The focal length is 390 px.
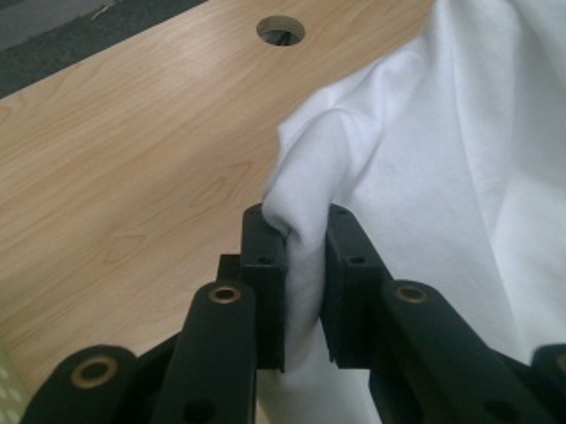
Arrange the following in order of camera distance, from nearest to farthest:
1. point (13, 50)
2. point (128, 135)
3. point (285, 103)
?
point (128, 135) < point (285, 103) < point (13, 50)

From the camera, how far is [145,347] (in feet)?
0.743

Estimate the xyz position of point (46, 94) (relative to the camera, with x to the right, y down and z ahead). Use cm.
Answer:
(-20.3, -10.1, 31.5)

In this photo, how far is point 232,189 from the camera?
28.8cm

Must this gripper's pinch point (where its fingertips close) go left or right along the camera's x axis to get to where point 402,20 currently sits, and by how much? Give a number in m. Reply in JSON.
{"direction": "right", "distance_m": 0.124}

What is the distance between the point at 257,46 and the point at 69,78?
6.89 inches

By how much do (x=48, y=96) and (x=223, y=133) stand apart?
0.156 meters

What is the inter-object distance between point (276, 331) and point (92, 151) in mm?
268

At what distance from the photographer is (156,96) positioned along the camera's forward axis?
32.6 centimetres

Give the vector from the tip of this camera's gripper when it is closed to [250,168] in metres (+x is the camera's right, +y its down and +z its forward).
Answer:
(-0.027, -0.041, 0.185)

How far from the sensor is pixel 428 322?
64mm

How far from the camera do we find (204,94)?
333mm

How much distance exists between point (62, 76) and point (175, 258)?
0.208 metres

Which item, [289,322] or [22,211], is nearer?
[289,322]

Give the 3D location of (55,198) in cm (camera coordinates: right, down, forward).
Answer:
(-16.6, -1.0, 26.8)

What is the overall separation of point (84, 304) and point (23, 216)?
8.4cm

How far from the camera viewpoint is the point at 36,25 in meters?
1.210

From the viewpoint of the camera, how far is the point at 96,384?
0.176ft

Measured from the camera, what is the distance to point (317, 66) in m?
0.365

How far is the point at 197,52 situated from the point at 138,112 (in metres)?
0.090

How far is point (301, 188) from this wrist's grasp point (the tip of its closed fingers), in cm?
2.4

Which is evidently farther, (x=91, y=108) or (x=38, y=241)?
(x=91, y=108)

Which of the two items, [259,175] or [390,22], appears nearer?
[259,175]

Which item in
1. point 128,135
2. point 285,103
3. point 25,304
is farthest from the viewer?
point 285,103

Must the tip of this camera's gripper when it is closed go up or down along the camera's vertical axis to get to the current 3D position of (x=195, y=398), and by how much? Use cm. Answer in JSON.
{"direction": "down", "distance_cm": 1.7}

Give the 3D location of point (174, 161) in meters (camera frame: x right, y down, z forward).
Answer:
(-0.085, -0.039, 0.295)

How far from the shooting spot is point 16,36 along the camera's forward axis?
117.7 cm
